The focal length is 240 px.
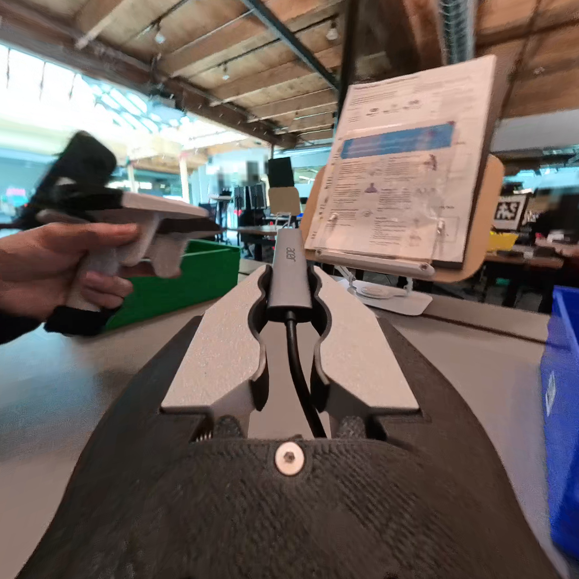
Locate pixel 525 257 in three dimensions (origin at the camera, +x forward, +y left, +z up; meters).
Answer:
(1.277, -1.239, 0.169)

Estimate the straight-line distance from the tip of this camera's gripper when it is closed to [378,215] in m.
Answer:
0.381

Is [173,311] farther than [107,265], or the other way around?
[173,311]

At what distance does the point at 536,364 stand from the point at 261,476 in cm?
43.5

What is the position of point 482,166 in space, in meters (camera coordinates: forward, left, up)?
(0.407, -0.323, 0.207)

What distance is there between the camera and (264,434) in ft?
0.681

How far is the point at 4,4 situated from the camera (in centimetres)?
315.5

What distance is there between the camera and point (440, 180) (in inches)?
16.98

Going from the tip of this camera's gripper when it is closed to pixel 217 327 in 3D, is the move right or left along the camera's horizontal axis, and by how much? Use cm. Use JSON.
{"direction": "left", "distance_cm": 2.6}

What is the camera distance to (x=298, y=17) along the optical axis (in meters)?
2.994

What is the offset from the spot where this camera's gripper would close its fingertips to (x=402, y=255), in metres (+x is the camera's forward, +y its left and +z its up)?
(0.271, -0.197, 0.044)

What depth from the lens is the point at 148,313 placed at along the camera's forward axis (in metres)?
0.408

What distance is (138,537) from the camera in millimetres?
40

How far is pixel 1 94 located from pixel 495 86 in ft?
23.063

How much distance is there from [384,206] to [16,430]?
56.2cm

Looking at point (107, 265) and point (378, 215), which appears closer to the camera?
point (107, 265)

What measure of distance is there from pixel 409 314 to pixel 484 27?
4.560m

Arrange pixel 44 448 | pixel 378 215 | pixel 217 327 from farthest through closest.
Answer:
pixel 378 215, pixel 44 448, pixel 217 327

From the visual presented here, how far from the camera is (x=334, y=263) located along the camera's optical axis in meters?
0.491

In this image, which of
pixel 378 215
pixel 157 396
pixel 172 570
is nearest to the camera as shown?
pixel 172 570

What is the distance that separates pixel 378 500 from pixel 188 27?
217.40 inches

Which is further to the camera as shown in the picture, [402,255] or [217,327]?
[402,255]

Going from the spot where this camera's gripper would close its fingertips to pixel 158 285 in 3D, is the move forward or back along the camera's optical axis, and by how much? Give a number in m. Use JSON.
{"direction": "forward", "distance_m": 0.253}

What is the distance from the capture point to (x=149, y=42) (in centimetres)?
397.3

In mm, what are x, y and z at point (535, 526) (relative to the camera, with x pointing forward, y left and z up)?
(151, -152, -147)

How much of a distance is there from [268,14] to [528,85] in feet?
16.037

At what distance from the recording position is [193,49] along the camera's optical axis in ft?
13.016
